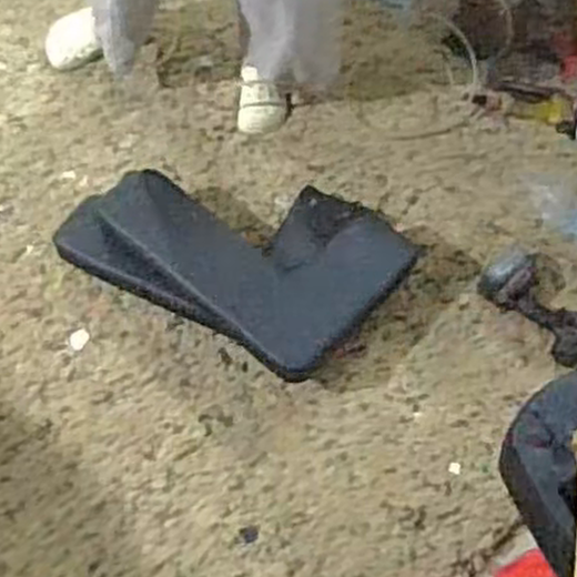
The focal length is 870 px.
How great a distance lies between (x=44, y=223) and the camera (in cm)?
183.6

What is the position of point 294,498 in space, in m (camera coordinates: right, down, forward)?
(0.011, 0.373, 1.554)

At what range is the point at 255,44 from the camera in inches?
71.35

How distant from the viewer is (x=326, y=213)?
1822 mm

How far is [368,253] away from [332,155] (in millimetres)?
293

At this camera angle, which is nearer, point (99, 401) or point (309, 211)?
point (99, 401)

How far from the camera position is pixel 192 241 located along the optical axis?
5.665 feet

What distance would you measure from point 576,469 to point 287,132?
1.119 m

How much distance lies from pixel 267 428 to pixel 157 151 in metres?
0.673

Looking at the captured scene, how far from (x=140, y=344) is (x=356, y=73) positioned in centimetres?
77.6

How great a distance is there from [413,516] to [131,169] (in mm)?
939

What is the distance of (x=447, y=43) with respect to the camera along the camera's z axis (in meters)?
2.072

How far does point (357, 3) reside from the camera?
196.4 centimetres

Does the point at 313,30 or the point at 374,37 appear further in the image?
the point at 374,37

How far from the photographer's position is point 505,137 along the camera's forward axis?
192.2 cm

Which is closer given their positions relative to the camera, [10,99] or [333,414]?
[333,414]

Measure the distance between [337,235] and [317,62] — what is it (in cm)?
35.2

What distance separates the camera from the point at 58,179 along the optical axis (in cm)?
189.5

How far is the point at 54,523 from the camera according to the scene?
156.0 cm

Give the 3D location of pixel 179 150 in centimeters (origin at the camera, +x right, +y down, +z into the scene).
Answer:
(-23.8, -30.2, 191.8)

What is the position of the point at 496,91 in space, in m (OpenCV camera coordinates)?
(0.478, -0.453, 1.971)
